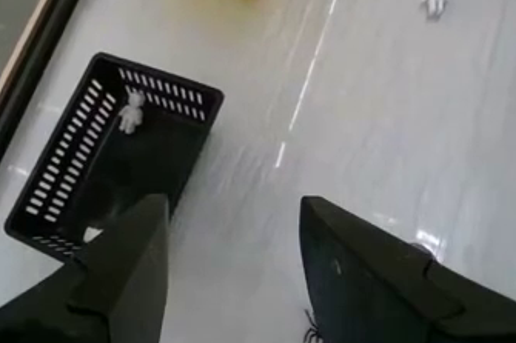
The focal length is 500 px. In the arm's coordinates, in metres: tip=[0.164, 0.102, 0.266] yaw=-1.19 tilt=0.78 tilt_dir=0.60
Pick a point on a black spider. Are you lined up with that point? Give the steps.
Black spider: pixel (307, 340)
Spot straight below the gripper: (287, 305)
Gap right in the image ≈ 0.012 m
Gap up in the image ≈ -0.023 m
Image right, in the arm's axes = (cos(yaw), sin(yaw)) = (cos(-1.19), sin(-1.19)) = (0.372, -0.928)
Image up, in the arm's axes = (-sin(yaw), cos(yaw)) = (0.928, 0.372)
Move = gap right × image right + gap up × image up = 0.012 × (0.372, -0.928) + (-0.023) × (0.928, 0.372) = (-0.017, -0.020) m
Target = tip + move = (0.164, 0.102) + (-0.017, -0.020) = (0.147, 0.082) m
Length of the move = √((-0.017)² + (-0.020)²) = 0.026 m
Lined up (within 0.02 m)? 0.026 ≥ 0.02, so no
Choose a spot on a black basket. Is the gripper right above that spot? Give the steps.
Black basket: pixel (102, 165)
Spot straight below the gripper: (287, 305)
Gap right in the image ≈ -0.143 m
Gap up in the image ≈ 0.114 m
Image right, in the arm's axes = (cos(yaw), sin(yaw)) = (cos(-1.19), sin(-1.19)) = (0.372, -0.928)
Image up, in the arm's axes = (-sin(yaw), cos(yaw)) = (0.928, 0.372)
Move = gap right × image right + gap up × image up = -0.143 × (0.372, -0.928) + 0.114 × (0.928, 0.372) = (0.053, 0.175) m
Target = tip + move = (0.164, 0.102) + (0.053, 0.175) = (0.217, 0.277) m
Length of the move = √(0.053² + 0.175²) = 0.183 m
Lined up (within 0.02 m)? 0.183 ≥ 0.02, so no
